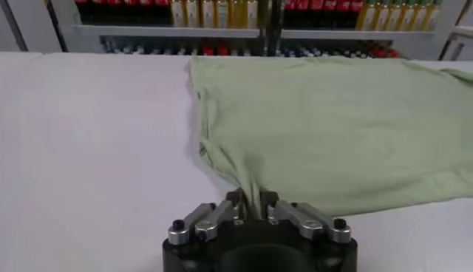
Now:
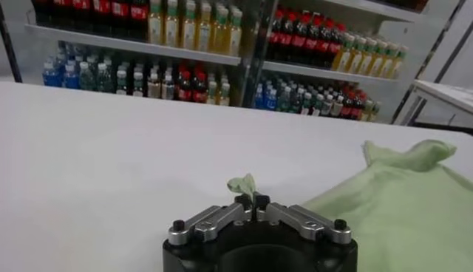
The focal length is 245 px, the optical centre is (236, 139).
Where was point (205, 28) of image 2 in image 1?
[222, 5]
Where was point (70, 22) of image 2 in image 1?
[107, 18]
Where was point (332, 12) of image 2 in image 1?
out of view
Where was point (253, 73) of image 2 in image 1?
[272, 44]
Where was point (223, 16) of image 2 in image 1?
out of view
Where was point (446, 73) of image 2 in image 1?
out of view
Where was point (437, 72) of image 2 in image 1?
out of view
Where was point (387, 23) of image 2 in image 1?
out of view
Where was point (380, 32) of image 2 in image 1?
out of view
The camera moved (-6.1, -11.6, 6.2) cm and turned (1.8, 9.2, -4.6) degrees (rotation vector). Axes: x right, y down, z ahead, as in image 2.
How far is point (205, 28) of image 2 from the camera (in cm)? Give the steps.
In image 1: (222, 5)
Lens distortion: small
Without the rotation = (222, 5) rotated by (-1.8, -9.2, 4.6) degrees = (193, 10)
Shift in y = 10 - 28 = -18 px
Pixels from centre = 10 - 139 = -129 px
Depth = (focal length · move down - pixels from centre · move ahead) / shift = (245 · (-11.6) - (-129) · 6.2) / (-18) = (-2842 - (-799.8)) / (-18) = -2042.2 / (-18) = 113.5 cm
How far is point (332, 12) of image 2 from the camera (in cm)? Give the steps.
In image 1: out of view, so can't triangulate
Estimated depth ≈ 150.8 cm
